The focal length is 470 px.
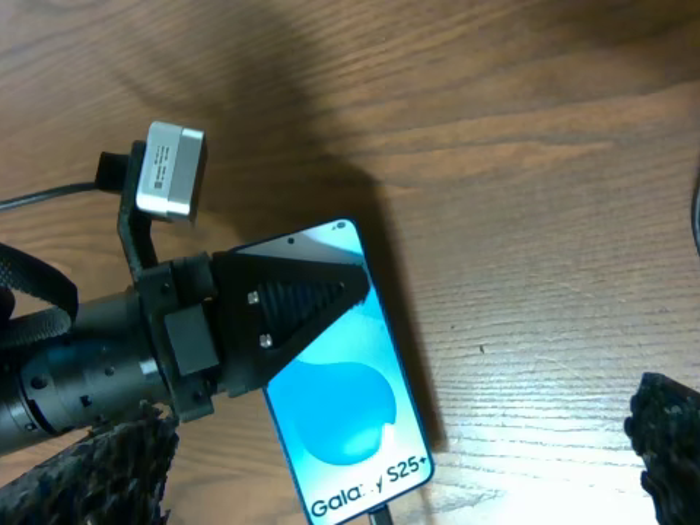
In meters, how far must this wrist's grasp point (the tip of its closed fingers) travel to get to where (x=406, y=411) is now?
0.17

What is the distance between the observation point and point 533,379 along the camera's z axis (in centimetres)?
24.8

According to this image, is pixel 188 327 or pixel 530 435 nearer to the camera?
pixel 188 327

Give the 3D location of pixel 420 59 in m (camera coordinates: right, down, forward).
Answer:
(0.040, -0.116, 0.266)

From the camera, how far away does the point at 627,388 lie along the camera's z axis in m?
0.23

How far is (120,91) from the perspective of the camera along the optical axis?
0.40m

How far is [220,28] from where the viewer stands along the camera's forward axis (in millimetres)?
336

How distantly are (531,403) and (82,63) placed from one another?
17.38 inches

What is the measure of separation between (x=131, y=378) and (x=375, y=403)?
123 millimetres

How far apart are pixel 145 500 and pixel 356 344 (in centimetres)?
17.6

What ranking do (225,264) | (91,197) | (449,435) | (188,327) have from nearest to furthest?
(188,327) → (225,264) → (449,435) → (91,197)

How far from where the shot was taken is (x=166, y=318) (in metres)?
0.20

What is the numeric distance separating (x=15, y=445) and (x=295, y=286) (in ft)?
0.44

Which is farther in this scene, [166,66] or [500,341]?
[166,66]

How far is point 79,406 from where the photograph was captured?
206mm

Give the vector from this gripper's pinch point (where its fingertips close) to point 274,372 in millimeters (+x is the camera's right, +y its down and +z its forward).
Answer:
(-41, 17, 130)

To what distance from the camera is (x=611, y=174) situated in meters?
0.22

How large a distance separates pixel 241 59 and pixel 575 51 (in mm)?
216

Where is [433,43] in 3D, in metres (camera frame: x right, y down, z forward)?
(0.047, -0.123, 0.261)

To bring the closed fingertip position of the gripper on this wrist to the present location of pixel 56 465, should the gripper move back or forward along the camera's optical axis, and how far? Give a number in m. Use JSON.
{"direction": "back", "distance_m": 0.022}

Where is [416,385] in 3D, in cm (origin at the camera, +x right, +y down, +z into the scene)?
(4.0, 7.4, 28.3)

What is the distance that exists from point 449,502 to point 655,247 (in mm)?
184

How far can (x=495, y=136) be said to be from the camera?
24.8 centimetres

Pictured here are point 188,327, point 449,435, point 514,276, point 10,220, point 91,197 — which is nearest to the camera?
point 188,327

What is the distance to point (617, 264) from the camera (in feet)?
0.73

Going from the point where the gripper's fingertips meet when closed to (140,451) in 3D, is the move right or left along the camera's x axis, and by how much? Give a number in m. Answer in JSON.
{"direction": "left", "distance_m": 0.045}

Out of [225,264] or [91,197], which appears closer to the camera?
[225,264]
